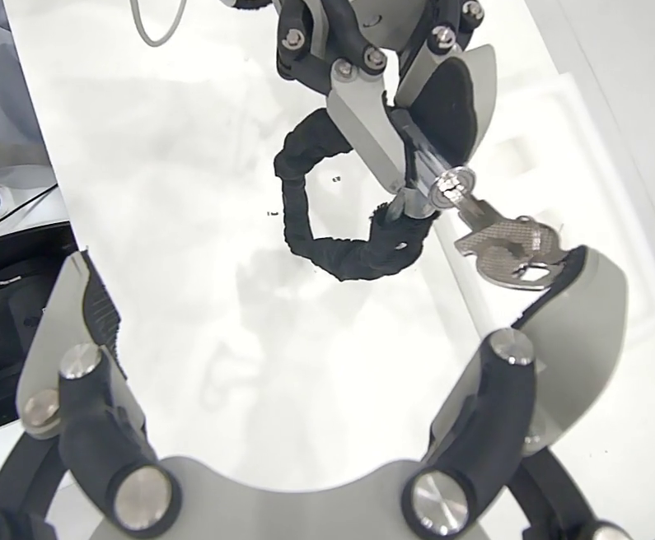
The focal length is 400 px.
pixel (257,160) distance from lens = 42.8 centimetres.
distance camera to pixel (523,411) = 7.7 centimetres.
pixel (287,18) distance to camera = 14.7 centimetres.
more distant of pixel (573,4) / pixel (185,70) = Pixel (573,4).
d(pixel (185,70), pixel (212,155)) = 10.6 centimetres.
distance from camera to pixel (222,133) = 42.3 centimetres.
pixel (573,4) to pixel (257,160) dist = 132.0 centimetres.
